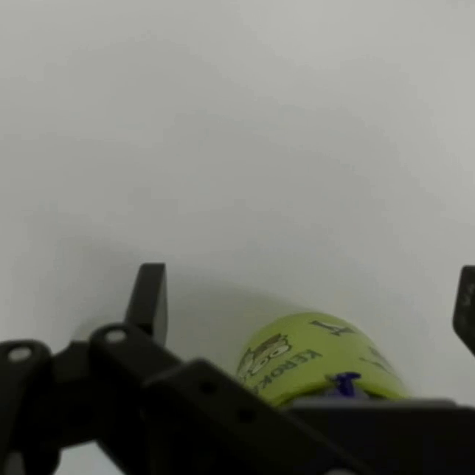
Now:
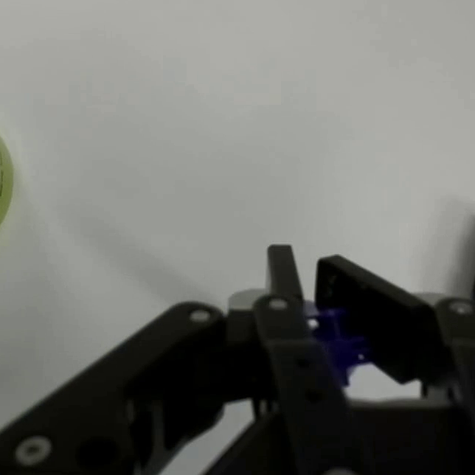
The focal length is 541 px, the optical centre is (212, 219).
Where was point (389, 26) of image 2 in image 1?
out of view
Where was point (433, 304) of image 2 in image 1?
on the gripper
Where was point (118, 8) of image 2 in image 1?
[338, 227]
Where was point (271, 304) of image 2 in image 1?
on the gripper
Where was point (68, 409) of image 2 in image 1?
on the gripper
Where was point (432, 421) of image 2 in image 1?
on the gripper
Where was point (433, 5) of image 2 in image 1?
out of view
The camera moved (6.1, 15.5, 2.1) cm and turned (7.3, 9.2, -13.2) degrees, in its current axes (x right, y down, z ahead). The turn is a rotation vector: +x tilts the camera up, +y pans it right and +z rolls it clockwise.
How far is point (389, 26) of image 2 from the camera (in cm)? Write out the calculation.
Match in image 1: out of view, so can't triangulate
Estimated depth ≈ 27.8 cm
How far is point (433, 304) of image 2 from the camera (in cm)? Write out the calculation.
Match in image 1: it moves with the camera, so can't triangulate
Estimated depth ≈ 12.8 cm
